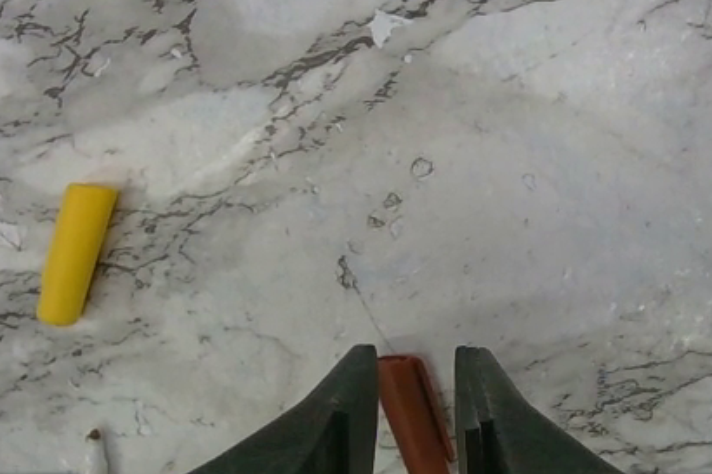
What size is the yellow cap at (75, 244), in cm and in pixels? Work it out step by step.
Physical span ~ 4.0 cm
Edge pixels: (51, 323), (93, 187)
Span in the image = sqrt((93 - 51)**2 + (323 - 187)**2) = 142 px
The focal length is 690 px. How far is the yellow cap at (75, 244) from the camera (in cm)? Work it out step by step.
Depth = focal length * physical span / span in the image = 690 * 4.0 / 142 = 19.4 cm
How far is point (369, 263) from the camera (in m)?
0.188
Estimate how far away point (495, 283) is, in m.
0.186
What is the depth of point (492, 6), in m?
0.173
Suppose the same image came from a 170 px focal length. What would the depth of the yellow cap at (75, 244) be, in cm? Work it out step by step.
Depth = focal length * physical span / span in the image = 170 * 4.0 / 142 = 4.8 cm
